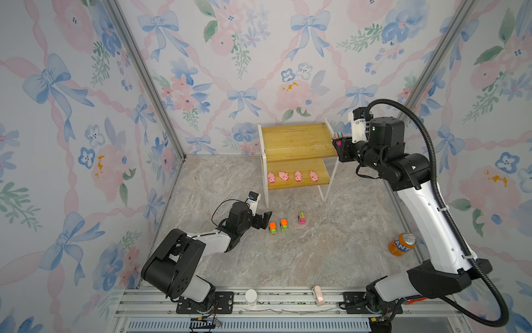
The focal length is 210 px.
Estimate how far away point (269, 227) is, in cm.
92.6
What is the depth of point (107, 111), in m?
0.70
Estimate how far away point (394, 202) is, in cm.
104.6
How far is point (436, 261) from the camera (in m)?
0.42
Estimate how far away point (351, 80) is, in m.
0.92
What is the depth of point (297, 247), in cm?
89.0
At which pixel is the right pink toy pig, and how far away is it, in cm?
(313, 176), 89.7 cm
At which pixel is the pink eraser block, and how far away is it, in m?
(317, 289), 0.756 m
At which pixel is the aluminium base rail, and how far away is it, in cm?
(257, 310), 74.6 cm
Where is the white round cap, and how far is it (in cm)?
(251, 295), 70.6 cm
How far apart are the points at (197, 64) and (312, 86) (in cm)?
50.5
